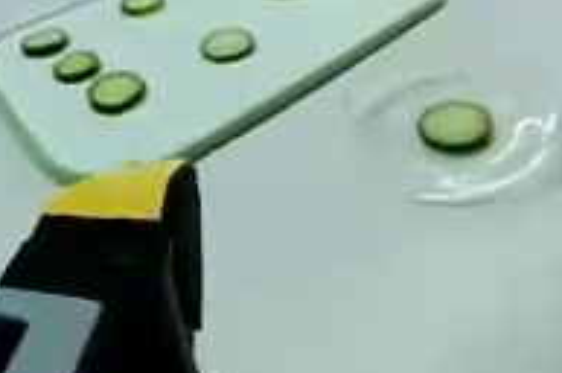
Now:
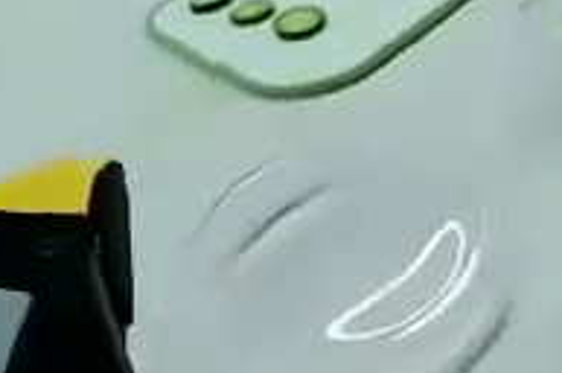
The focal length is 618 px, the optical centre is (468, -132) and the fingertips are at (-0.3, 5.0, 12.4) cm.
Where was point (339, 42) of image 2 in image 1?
[151, 125]
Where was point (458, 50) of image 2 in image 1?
[275, 162]
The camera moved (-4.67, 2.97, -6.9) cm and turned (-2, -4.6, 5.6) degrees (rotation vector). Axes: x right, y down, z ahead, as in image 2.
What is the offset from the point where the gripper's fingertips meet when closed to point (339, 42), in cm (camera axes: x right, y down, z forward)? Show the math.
Same point in image 1: (151, 125)
Lens distortion: too large to triangulate
Depth ≈ 33.1 cm
Right of the camera ≈ -7.2 cm
Down from the camera ≈ 9.7 cm
Offset = (right, down, depth) - fingertips = (-7.2, 9.7, 33.1) - (-0.3, 5.0, 12.4) = (-6.9, 4.7, 20.7) cm
Between the fingers? no
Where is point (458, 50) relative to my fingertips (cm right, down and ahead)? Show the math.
Same point in image 1: (275, 162)
Lens distortion: too large to triangulate
Depth ≈ 31.7 cm
Right of the camera ≈ -0.5 cm
Down from the camera ≈ 9.6 cm
Offset = (right, down, depth) - fingertips = (-0.5, 9.6, 31.7) - (-0.3, 5.0, 12.4) = (-0.2, 4.6, 19.3) cm
Between the fingers? no
